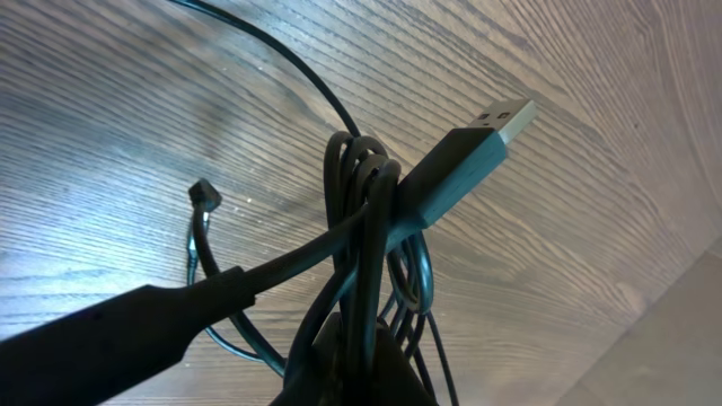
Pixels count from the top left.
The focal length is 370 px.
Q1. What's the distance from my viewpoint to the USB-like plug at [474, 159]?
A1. 7.9 cm

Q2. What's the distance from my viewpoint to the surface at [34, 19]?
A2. 16.1 cm

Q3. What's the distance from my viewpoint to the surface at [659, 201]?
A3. 52.8 cm

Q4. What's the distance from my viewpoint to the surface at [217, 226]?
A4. 25.0 cm

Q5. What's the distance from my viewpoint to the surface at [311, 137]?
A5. 24.6 cm

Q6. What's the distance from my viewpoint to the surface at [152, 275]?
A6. 24.8 cm

